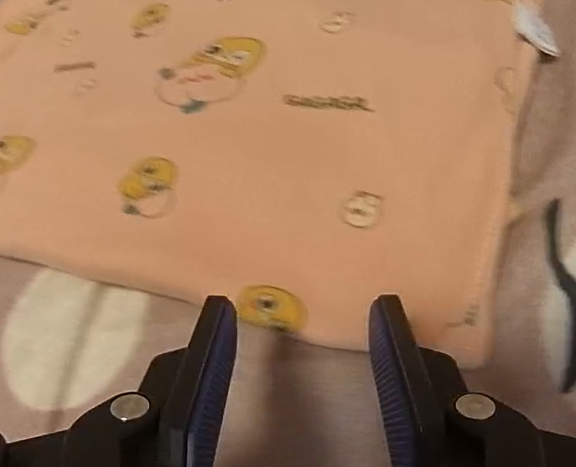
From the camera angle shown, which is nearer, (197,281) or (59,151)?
(197,281)

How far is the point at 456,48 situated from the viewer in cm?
19.7

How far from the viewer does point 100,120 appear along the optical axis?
0.234 metres

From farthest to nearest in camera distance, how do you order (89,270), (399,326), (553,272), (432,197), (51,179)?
(51,179), (89,270), (432,197), (553,272), (399,326)

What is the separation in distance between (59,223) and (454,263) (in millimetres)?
158

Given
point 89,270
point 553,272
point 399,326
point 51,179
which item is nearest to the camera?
point 399,326

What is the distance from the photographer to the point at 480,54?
19.0 centimetres

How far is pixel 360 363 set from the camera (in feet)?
0.479

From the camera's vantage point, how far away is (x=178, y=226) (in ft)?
0.618

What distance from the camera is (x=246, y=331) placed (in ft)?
0.529

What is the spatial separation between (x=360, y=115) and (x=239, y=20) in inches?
3.87

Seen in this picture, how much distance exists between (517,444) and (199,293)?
0.121 metres

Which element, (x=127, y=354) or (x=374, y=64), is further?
(x=374, y=64)

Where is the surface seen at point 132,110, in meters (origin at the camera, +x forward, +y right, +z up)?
(0.231, -0.074, 0.057)

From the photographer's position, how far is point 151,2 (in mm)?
280

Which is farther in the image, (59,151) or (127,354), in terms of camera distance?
(59,151)

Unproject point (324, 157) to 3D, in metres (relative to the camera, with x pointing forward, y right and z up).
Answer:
(0.186, 0.013, 0.027)

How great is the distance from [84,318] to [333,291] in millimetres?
92

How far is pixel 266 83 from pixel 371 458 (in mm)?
154

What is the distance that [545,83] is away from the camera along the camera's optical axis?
17.9 centimetres

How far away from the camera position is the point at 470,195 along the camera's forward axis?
160 millimetres

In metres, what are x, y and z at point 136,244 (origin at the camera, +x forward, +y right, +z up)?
(0.189, -0.057, -0.005)

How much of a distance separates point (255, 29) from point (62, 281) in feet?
0.482
